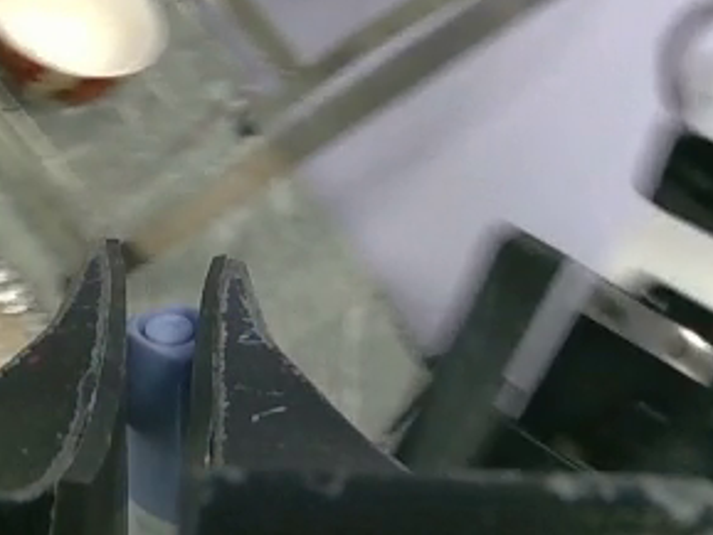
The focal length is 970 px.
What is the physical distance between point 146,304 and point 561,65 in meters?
0.69

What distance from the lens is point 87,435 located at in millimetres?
81

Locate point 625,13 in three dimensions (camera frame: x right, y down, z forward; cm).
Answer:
(19.9, -19.0, 73.5)

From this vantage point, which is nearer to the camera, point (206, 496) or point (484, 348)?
point (206, 496)

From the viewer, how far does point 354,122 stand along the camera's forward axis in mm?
474

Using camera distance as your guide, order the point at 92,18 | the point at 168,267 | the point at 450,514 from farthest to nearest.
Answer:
the point at 168,267 → the point at 92,18 → the point at 450,514

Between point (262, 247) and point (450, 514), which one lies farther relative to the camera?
point (262, 247)

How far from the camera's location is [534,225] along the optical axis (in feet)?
2.70

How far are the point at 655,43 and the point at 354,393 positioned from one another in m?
0.35

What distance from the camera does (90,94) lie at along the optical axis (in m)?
0.55

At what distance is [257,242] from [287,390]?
0.66m

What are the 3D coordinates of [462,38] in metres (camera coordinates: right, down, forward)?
(0.047, -0.103, 0.435)

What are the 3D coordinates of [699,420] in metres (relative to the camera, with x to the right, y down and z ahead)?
(0.082, 0.036, 0.251)

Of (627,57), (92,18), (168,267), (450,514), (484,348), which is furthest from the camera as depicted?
(627,57)

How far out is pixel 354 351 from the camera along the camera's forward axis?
0.79 m

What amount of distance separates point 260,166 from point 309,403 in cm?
41.7

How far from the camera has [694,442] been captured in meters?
0.25

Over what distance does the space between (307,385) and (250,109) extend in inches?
28.07

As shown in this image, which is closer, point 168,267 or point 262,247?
point 168,267

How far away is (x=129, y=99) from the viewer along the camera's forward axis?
0.69m

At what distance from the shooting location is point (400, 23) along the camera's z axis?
0.67 meters

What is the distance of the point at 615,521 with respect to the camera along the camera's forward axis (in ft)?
0.12

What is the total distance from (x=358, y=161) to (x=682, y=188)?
0.61 meters
